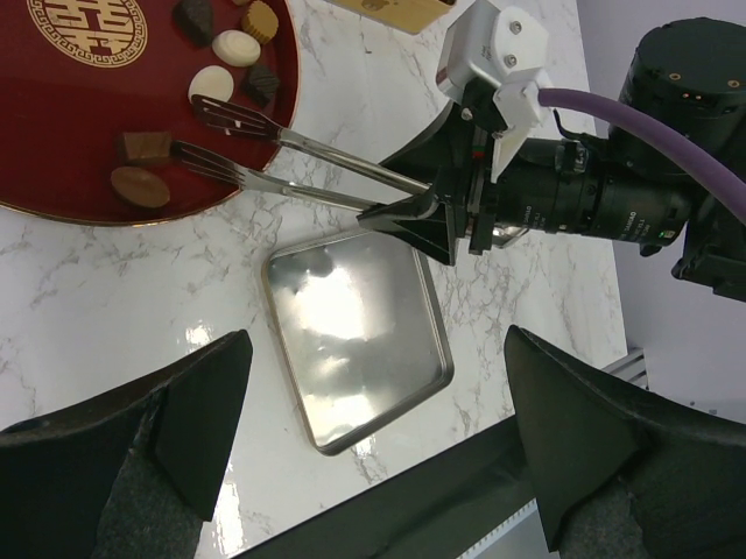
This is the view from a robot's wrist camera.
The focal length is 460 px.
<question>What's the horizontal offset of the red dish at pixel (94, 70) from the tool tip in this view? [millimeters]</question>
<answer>193 mm to the left</answer>
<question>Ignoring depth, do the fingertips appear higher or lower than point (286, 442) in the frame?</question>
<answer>higher</answer>
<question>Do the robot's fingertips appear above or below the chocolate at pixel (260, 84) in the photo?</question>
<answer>below</answer>
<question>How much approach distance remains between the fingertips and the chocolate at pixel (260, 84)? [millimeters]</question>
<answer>282 mm</answer>
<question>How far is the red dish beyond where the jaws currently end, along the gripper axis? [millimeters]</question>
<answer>228 mm</answer>
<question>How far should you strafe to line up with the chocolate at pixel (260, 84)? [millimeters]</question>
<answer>96 mm to the left</answer>
